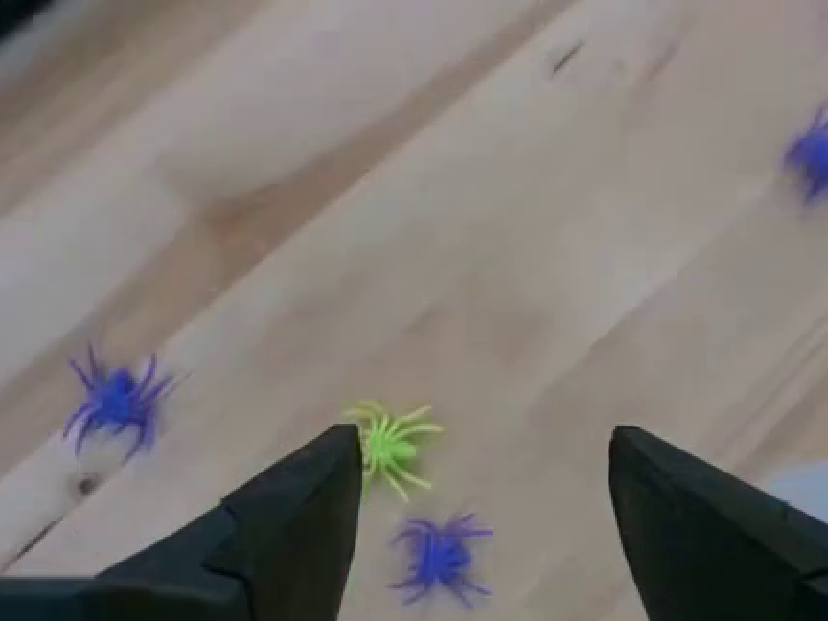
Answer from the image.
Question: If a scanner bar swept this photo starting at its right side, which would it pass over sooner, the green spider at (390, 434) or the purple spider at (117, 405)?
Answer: The green spider.

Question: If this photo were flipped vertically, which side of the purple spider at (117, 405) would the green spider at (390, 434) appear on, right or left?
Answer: Right.

